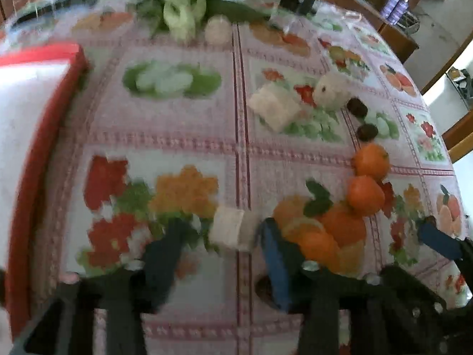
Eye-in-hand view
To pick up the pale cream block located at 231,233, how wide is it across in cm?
2.4 cm
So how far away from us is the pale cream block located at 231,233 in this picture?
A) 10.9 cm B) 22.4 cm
A
